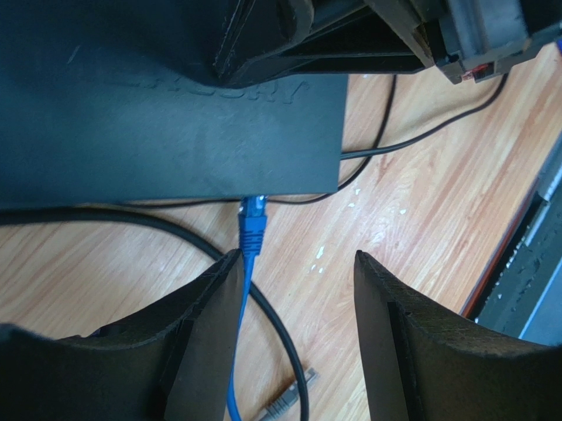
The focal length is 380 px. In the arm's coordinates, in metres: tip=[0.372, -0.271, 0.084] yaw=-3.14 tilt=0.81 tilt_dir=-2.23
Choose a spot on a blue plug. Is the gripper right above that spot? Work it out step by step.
Blue plug: at (252, 224)
Going straight down, the gripper lands at: (243, 227)
Error right in the picture ~ 0.004 m
Error up in the picture ~ 0.001 m
Picture right, in the arm's axes = (cos(yaw), sin(yaw)) = (cos(-3.14), sin(-3.14)) = (-1.000, -0.002)
Picture up, in the arm's axes = (-sin(yaw), cos(yaw)) = (0.002, -1.000)
Move = error right * picture right + error up * picture up = 0.004 * (-1.000, -0.002) + 0.001 * (0.002, -1.000) = (-0.004, -0.001) m
Target = tip + move = (0.372, -0.271) + (-0.004, -0.001) = (0.368, -0.272) m
Distance to move = sqrt((-0.004)**2 + (-0.001)**2) = 0.004 m
Lined up (within 0.02 m)? 0.004 < 0.02, so yes
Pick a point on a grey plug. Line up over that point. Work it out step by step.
Grey plug: at (287, 399)
Going straight down, the gripper lands at: (243, 227)
Error right in the picture ~ 0.038 m
Error up in the picture ~ -0.135 m
Picture right, in the arm's axes = (cos(yaw), sin(yaw)) = (cos(-3.14), sin(-3.14)) = (-1.000, -0.002)
Picture up, in the arm's axes = (-sin(yaw), cos(yaw)) = (0.002, -1.000)
Move = error right * picture right + error up * picture up = 0.038 * (-1.000, -0.002) + (-0.135) * (0.002, -1.000) = (-0.038, 0.135) m
Target = tip + move = (0.372, -0.271) + (-0.038, 0.135) = (0.334, -0.136) m
Distance to move = sqrt((-0.038)**2 + 0.135**2) = 0.140 m
Already lined up (within 0.02 m)? 0.140 >= 0.02, so no
